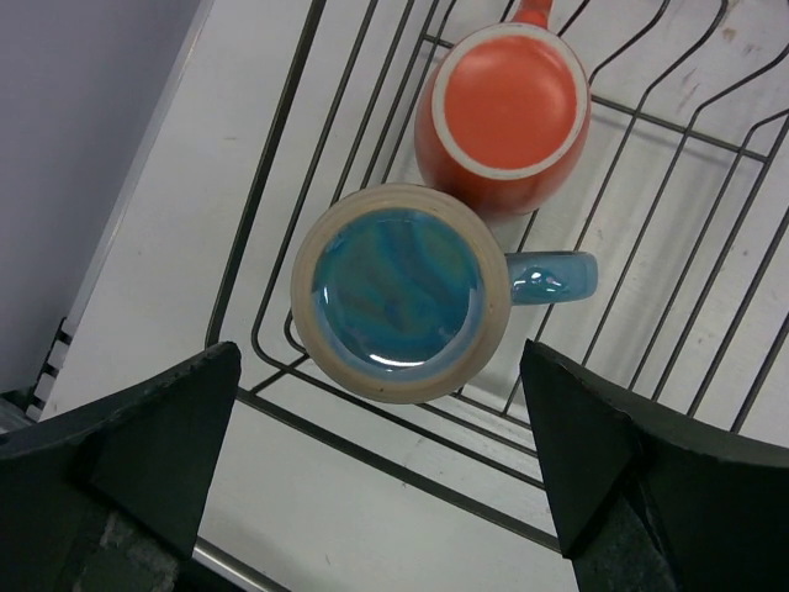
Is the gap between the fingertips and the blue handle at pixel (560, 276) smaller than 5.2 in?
Yes.
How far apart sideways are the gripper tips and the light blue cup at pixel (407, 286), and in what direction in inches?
0.4 right
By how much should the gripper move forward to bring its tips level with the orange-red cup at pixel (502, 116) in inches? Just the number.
3.5
